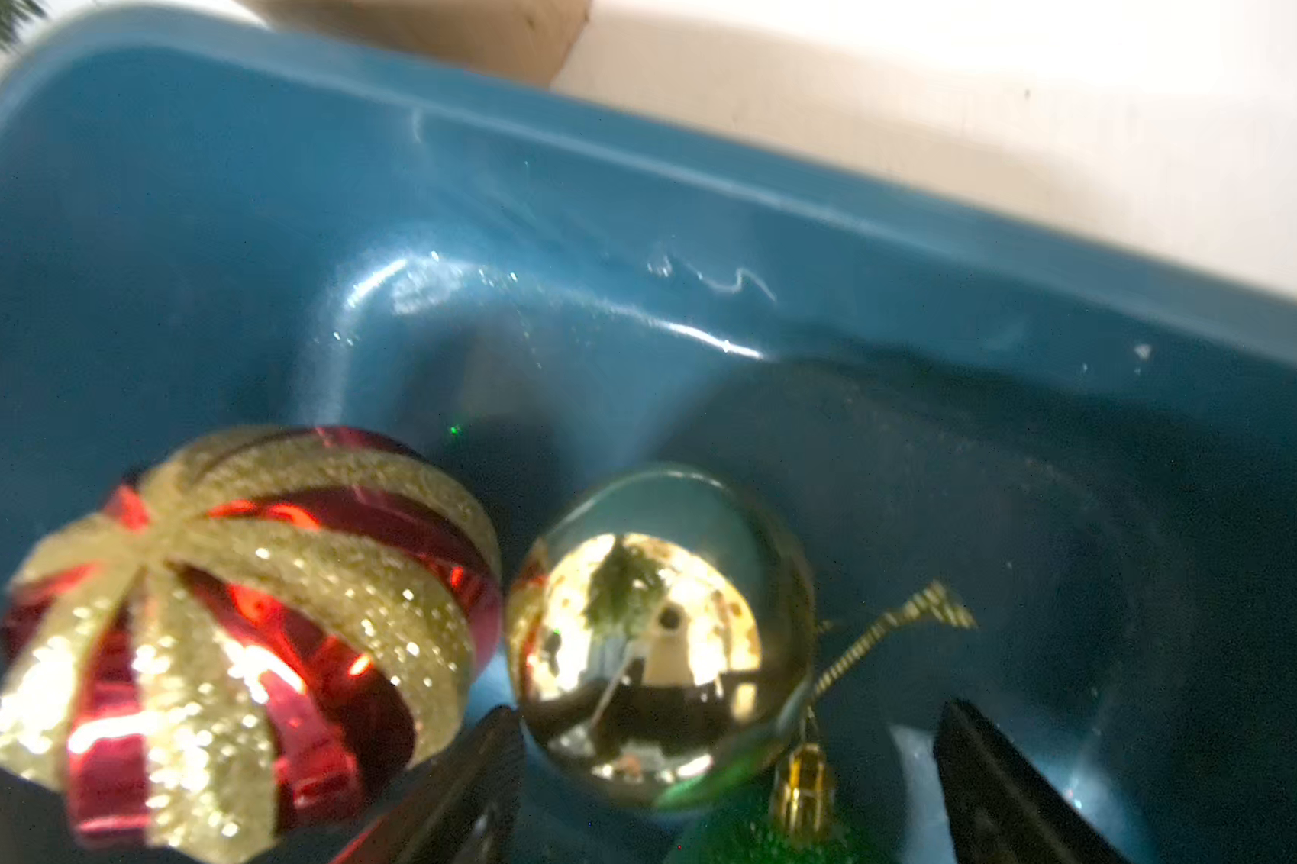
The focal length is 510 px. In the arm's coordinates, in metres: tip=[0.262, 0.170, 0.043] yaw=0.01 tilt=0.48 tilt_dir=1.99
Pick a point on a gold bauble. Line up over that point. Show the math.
Gold bauble: pixel (660, 637)
Going straight down, the gripper lands at: (721, 738)
Offset right in the picture ≈ -0.007 m
Offset up in the picture ≈ 0.023 m
Picture right, in the arm's axes = (cos(yaw), sin(yaw)) = (cos(0.01), sin(0.01)) = (1.000, 0.010)
Picture up, in the arm's axes = (-sin(yaw), cos(yaw)) = (-0.010, 1.000)
Move = offset right · picture right + offset up · picture up = -0.007 · (1.000, 0.010) + 0.023 · (-0.010, 1.000) = (-0.007, 0.023) m
Target = tip + move = (0.262, 0.170) + (-0.007, 0.023) = (0.255, 0.193) m
Length of the move = √((-0.007)² + 0.023²) = 0.024 m
Already lined up (within 0.02 m)? 0.024 ≥ 0.02, so no
